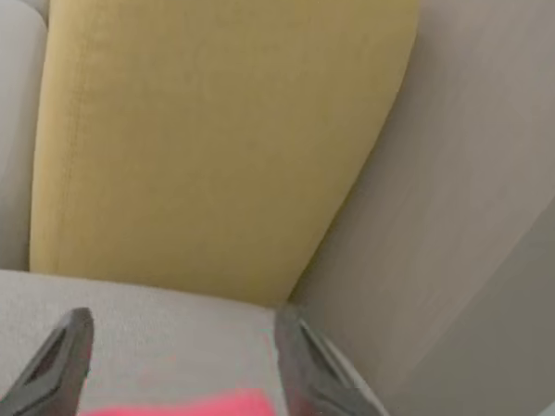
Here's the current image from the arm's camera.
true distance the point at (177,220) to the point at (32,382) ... 357 millimetres
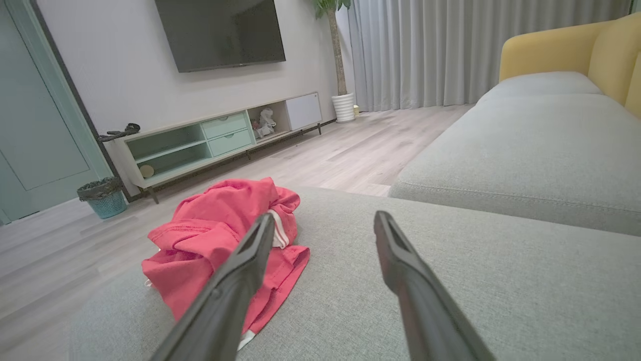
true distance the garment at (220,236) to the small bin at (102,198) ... 2018 millimetres
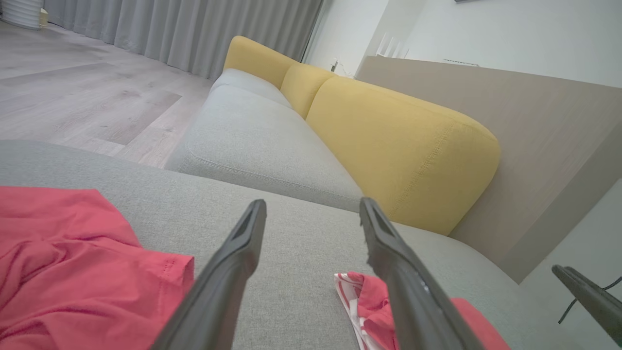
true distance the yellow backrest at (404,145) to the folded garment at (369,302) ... 583 millimetres
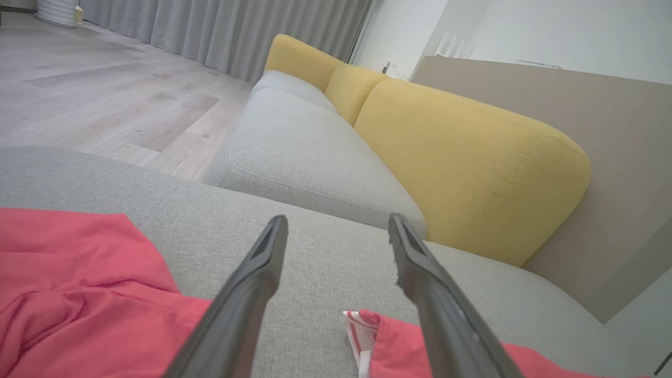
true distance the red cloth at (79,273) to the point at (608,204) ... 981 millimetres
